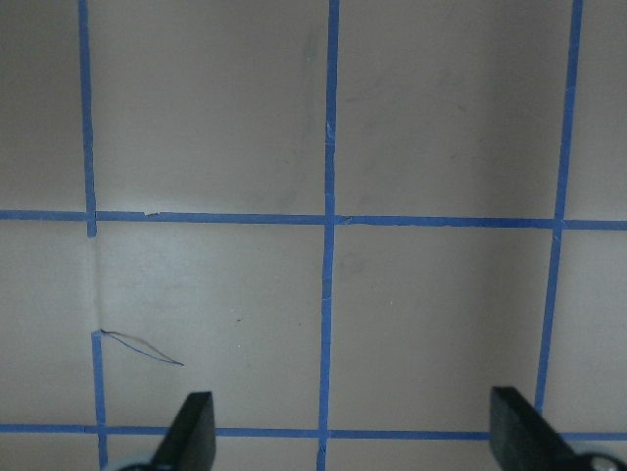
Query: Estimate the distance between the camera and the spot at pixel (204,251). Use a full sentence.
Result: The distance from the camera to the spot at pixel (204,251) is 0.477 metres.
Query: Please report the distance between the lens and the spot at pixel (556,199). Use a full sentence.
Result: The estimated depth of the spot at pixel (556,199) from the camera is 0.470 metres.
Query: Depth to the spot at pixel (56,351), please. Use a full sentence.
Result: The camera sees the spot at pixel (56,351) at a depth of 0.492 metres.
Query: Using depth, how far is the spot at pixel (162,180) from the spot at pixel (571,413)? Use a full sentence.
Result: The segment joining the spot at pixel (162,180) and the spot at pixel (571,413) has a length of 0.513 metres.
Query: Compute the depth of the spot at pixel (340,291) in camera coordinates. Use a full sentence.
Result: Seen from the camera, the spot at pixel (340,291) lies at a depth of 0.484 metres.
Query: What's the distance from my viewpoint to the spot at pixel (571,413)? Use a full sentence.
Result: The distance from the camera to the spot at pixel (571,413) is 0.507 metres.
Query: Please estimate how far the spot at pixel (56,351) lies from the spot at pixel (556,199). Use a full sentence.
Result: The straight-line distance between the spot at pixel (56,351) and the spot at pixel (556,199) is 0.555 metres.
Query: The spot at pixel (57,283) — depth? Use a full sentence.
Result: From the lens, the spot at pixel (57,283) is about 0.481 metres away.
